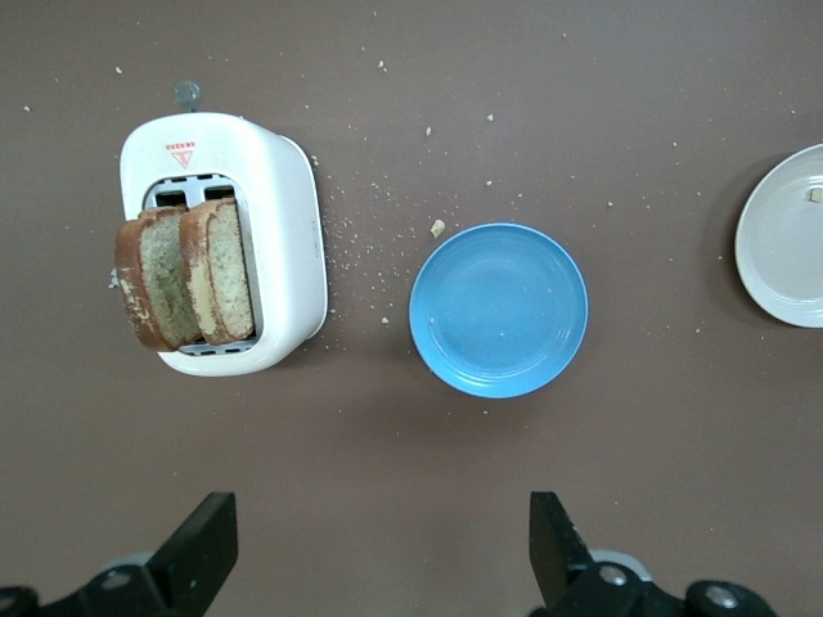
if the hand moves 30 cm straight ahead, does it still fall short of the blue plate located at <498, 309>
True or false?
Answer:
True.
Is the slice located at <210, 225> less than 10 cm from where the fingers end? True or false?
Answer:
False.
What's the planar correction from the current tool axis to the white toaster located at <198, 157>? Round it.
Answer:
It's 16 cm left and 17 cm up in the gripper's frame.
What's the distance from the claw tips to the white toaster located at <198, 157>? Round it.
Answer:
Close to 34 cm.
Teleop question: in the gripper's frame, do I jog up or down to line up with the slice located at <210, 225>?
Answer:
For pointing at the slice located at <210, 225>, the required vertical shift in the gripper's own frame is up.
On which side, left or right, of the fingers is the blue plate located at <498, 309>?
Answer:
From what I can see, right.
